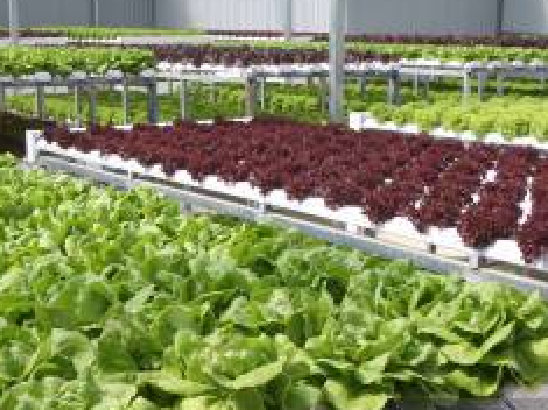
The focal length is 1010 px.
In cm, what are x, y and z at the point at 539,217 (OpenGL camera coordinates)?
(107, -6, -410)

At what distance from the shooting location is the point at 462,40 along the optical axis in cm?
1881

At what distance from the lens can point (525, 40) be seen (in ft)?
63.4

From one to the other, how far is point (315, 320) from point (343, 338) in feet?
0.71

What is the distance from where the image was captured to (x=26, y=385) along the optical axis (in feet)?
6.61

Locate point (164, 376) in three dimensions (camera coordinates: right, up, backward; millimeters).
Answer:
(-238, -372, -2163)

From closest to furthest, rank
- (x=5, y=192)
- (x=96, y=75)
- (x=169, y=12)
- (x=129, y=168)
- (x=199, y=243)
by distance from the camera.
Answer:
1. (x=199, y=243)
2. (x=5, y=192)
3. (x=129, y=168)
4. (x=96, y=75)
5. (x=169, y=12)

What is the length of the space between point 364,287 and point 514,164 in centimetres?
340

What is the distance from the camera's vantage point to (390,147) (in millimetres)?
6443

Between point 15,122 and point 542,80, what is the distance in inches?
482

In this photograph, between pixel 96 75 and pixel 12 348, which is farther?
pixel 96 75

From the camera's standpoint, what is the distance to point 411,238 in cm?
461

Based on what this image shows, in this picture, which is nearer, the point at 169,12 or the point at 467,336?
the point at 467,336

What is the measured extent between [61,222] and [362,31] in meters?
21.6

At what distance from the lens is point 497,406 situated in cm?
233

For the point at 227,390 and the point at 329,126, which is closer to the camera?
the point at 227,390

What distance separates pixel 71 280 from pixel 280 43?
52.0 ft

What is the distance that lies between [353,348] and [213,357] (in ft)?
1.14

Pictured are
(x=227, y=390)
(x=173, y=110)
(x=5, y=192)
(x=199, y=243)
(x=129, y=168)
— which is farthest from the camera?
(x=173, y=110)

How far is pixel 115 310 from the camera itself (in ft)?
8.73

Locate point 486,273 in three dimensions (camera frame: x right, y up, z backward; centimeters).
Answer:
(86, -28, -410)

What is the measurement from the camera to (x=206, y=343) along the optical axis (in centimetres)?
222

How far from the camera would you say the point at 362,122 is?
28.3ft
